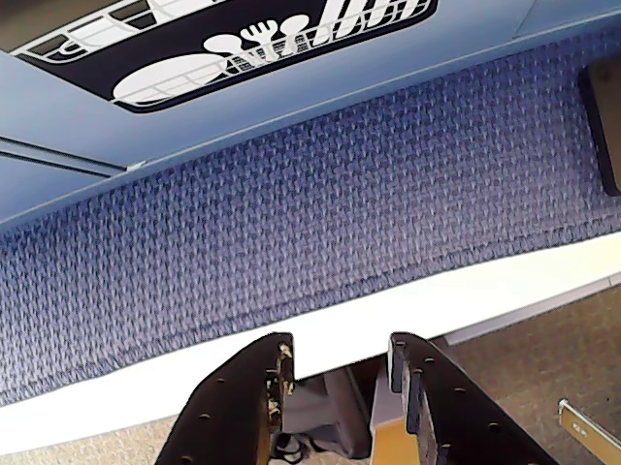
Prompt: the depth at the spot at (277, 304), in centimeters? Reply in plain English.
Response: In this image, the depth of the spot at (277, 304) is roughly 26.6 centimeters.

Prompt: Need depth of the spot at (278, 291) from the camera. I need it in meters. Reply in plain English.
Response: The distance between the lens and the spot at (278, 291) is 0.265 meters.

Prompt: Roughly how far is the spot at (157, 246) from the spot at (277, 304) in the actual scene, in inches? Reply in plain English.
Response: Taking depth into account, the spot at (157, 246) and the spot at (277, 304) are 2.2 inches apart.

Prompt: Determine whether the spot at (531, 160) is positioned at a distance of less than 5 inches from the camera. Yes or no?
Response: No.

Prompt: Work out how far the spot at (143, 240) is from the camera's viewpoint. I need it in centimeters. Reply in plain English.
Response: The z-distance from the camera to the spot at (143, 240) is 26.7 centimeters.

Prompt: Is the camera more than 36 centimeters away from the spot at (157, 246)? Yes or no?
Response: No.

